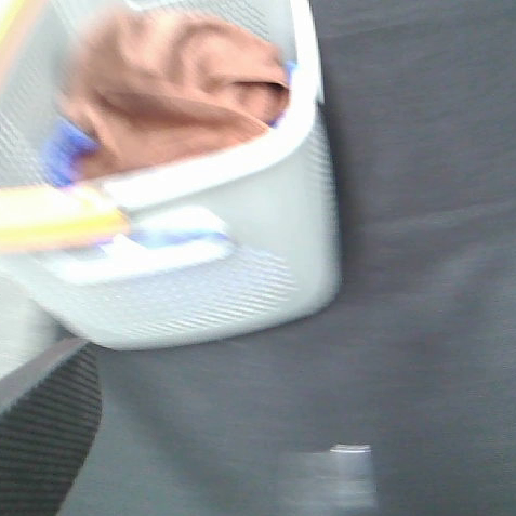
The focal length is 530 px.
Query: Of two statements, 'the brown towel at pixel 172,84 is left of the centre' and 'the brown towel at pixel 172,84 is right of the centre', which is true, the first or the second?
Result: the first
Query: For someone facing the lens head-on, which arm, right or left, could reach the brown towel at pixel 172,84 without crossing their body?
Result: right
